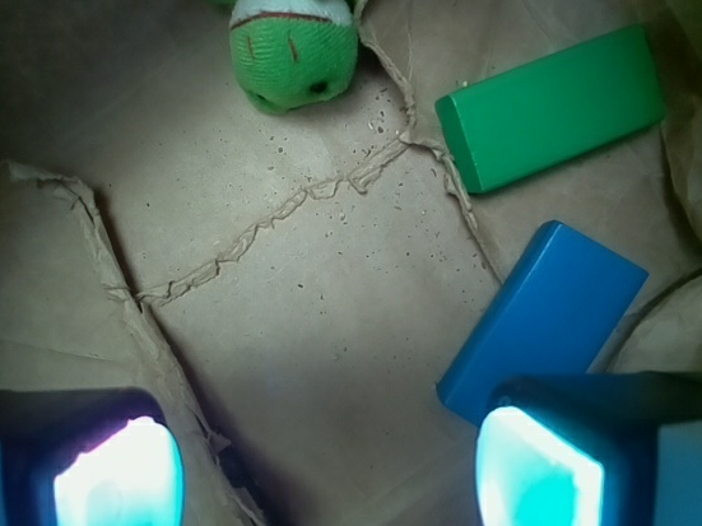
The spot at pixel (x=423, y=350) appears at a camera distance of fifteen centimetres.
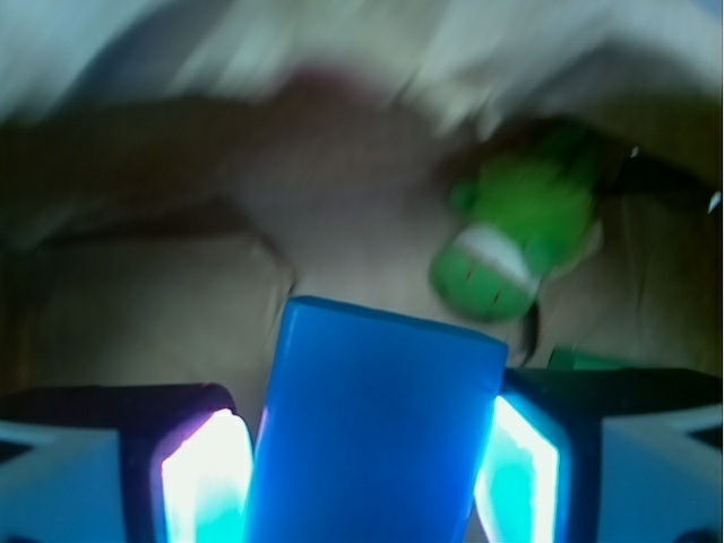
The spot at pixel (x=394, y=256) appears at a camera distance of seventeen centimetres.
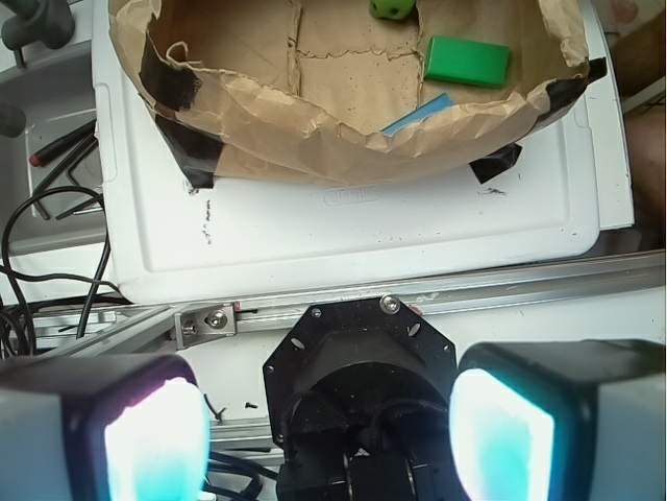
The white board seen at (x=344, y=240) appears at a camera distance of thirty centimetres.
